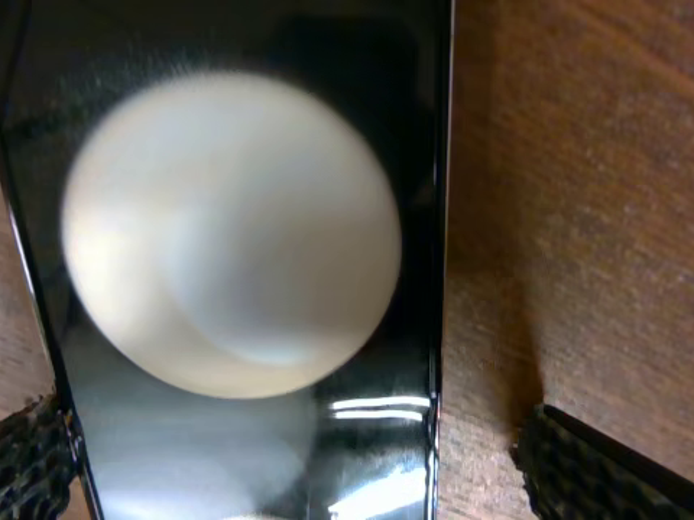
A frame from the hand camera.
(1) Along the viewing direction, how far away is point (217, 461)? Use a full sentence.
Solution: The range from the camera to point (217, 461) is 103 millimeters.
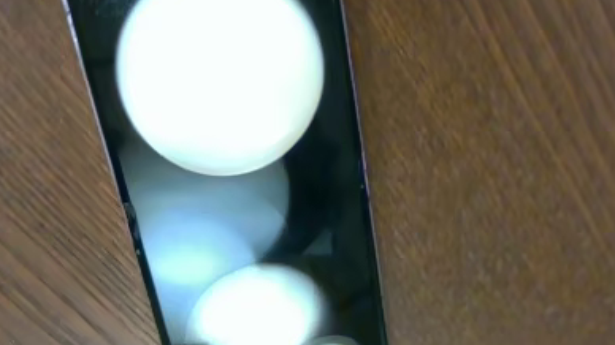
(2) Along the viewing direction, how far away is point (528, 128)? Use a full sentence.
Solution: The range from the camera to point (528, 128) is 171 millimeters.
